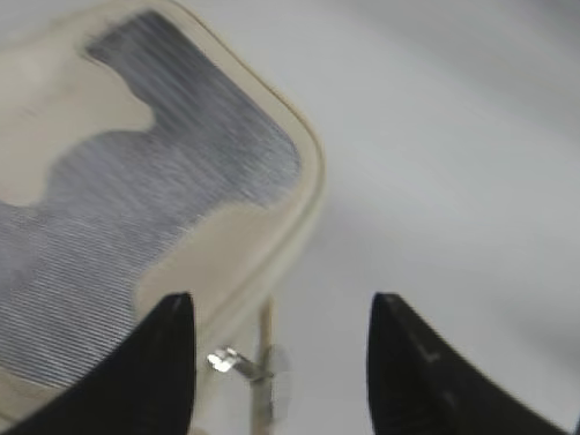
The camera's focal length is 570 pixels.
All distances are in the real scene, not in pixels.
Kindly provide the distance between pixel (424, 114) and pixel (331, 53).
The 3D distance between pixel (424, 114) and pixel (331, 53) comes to 9.5 centimetres.

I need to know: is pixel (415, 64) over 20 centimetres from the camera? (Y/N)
Y

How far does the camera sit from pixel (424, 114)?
Relative to the camera, pixel (424, 114) sits at a depth of 45.6 centimetres.

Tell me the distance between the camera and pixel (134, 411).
The photo places pixel (134, 411) at a depth of 7.8 centimetres.

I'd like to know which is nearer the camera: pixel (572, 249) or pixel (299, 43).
In the comparison between pixel (572, 249) and pixel (299, 43), the closer to the camera is pixel (572, 249).

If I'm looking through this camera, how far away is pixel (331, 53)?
From the lens, pixel (331, 53) is about 47.8 centimetres away.

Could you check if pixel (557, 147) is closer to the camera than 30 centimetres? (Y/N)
N

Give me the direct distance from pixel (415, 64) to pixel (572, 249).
A string stretched from pixel (415, 64) to pixel (572, 249) would measure 19.8 centimetres.

